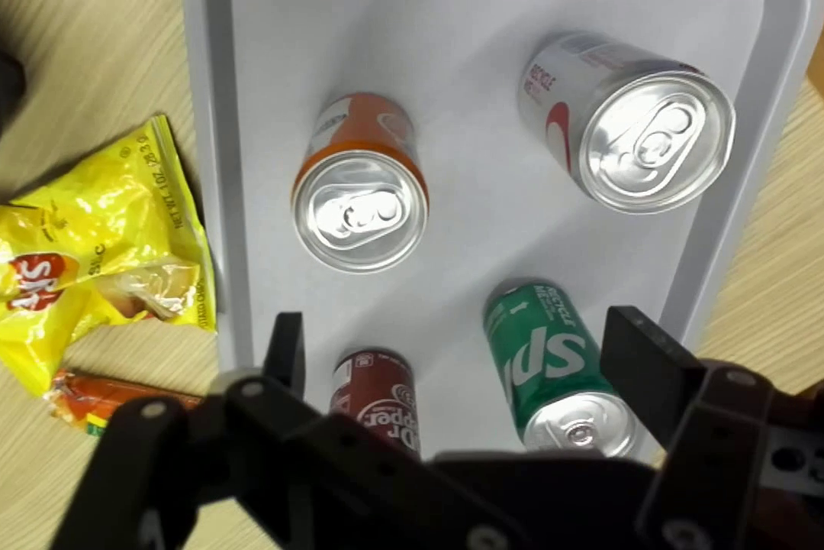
Question: Let me know whether the silver can at pixel (565, 100) exceeds 70 mm in width.
Answer: nope

Question: What is the distance between the camera and the green Sprite can at pixel (535, 335)? (in mm)
Answer: I'd say 301 mm.

